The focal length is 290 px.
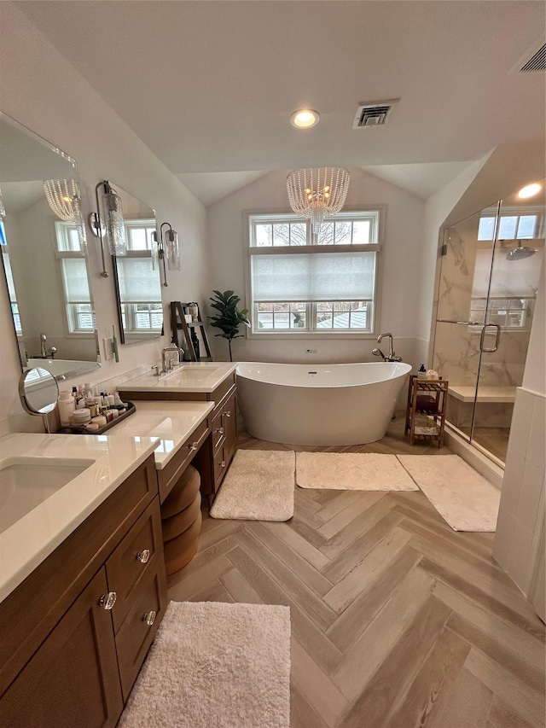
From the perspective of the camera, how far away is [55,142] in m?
1.37

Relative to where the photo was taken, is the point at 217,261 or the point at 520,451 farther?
the point at 217,261

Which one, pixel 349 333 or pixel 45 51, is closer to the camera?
pixel 45 51

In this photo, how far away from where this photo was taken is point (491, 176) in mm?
2402

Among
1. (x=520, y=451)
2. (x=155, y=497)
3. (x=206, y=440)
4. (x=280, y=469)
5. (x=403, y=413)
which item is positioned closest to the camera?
(x=155, y=497)

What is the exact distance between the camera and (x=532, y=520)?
1.39 meters

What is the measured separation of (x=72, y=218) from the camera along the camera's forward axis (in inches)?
57.2

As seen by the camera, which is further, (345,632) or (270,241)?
(270,241)

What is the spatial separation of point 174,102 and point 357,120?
3.58ft

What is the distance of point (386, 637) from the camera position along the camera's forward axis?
125 cm

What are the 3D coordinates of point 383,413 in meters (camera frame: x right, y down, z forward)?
(1.12, 0.50, 2.95)

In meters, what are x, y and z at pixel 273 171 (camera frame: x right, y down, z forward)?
(0.01, -2.38, 3.62)

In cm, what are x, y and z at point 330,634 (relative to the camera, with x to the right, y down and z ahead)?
(25, 117, 127)

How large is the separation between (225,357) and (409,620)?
10.7ft

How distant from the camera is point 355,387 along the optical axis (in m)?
2.76

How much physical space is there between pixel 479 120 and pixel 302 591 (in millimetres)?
2906

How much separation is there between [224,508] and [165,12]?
2.52m

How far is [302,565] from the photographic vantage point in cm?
159

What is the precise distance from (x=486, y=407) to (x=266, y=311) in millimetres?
2733

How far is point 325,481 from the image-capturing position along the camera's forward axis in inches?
91.4

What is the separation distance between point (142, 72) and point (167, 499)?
211cm

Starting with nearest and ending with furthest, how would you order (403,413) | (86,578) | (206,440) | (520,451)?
(86,578)
(520,451)
(206,440)
(403,413)

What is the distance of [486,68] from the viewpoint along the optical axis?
1.42 meters
